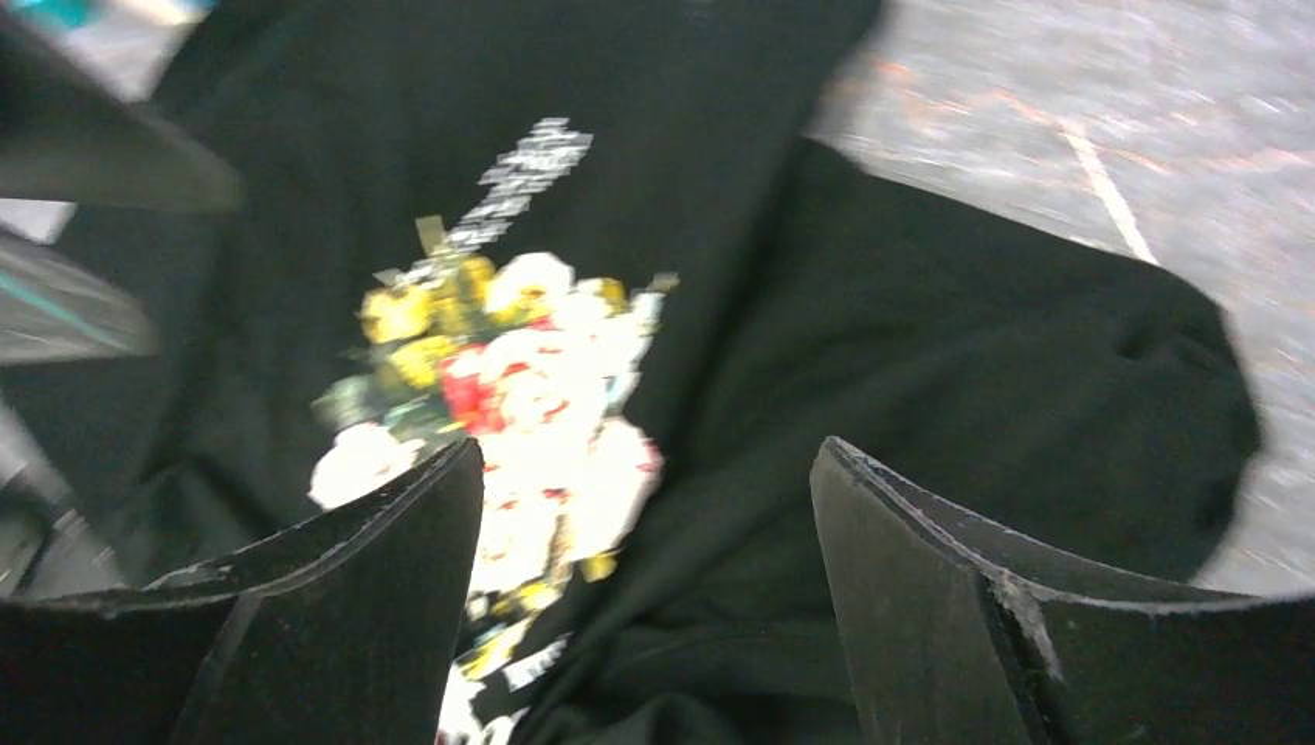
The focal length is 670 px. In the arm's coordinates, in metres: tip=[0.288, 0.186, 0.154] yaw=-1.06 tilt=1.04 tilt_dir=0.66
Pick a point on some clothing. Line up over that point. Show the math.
Clothing: at (887, 322)
Going straight down, the gripper lands at: (730, 457)
Error right in the picture ≈ 0.064 m
Error up in the picture ≈ 0.055 m
Picture right, in the arm's axes = (cos(yaw), sin(yaw)) = (cos(-1.06), sin(-1.06)) = (0.489, -0.872)
Picture up, in the arm's axes = (-sin(yaw), cos(yaw)) = (0.872, 0.489)
Move = error right * picture right + error up * picture up = 0.064 * (0.489, -0.872) + 0.055 * (0.872, 0.489) = (0.079, -0.029) m
Goal = tip + move = (0.288, 0.186) + (0.079, -0.029) = (0.367, 0.157) m
Distance to move = sqrt(0.079^2 + (-0.029)^2) = 0.084 m
Lined up before the move (within 0.02 m)? 0.084 >= 0.02, so no
